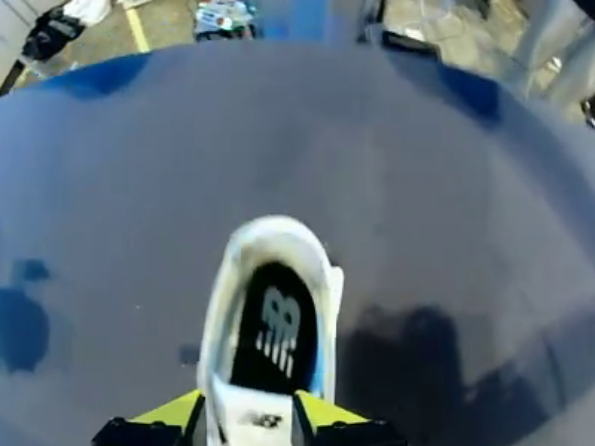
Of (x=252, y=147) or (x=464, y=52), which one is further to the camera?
(x=464, y=52)

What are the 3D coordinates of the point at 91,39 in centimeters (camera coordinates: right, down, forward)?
(-117.2, -120.8, 138.6)

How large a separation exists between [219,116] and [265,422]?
0.271 m

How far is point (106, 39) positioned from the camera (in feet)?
4.493

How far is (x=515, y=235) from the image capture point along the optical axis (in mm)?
270

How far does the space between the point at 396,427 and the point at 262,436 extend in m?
0.154

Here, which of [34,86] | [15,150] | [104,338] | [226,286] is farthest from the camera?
[34,86]

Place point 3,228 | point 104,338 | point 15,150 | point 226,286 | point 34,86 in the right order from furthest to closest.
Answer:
point 34,86
point 15,150
point 3,228
point 104,338
point 226,286

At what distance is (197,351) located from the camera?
0.784 ft

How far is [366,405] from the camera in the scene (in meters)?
0.228

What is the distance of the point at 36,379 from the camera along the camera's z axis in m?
0.222

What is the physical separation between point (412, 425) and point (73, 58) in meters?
2.157

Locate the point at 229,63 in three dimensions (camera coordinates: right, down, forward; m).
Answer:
(-0.068, -0.182, 0.316)

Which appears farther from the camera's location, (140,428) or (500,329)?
(500,329)

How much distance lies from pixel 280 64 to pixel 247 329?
271 millimetres

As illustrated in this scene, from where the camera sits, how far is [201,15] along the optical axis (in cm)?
87.8

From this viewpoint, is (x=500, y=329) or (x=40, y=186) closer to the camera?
(x=500, y=329)

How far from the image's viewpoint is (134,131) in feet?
0.968

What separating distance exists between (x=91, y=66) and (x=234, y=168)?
0.284 metres

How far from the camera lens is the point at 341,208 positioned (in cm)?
27.2

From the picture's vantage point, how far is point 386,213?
272mm

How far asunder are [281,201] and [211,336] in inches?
5.48

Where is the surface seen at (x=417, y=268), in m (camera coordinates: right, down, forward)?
(0.105, 0.036, 0.260)
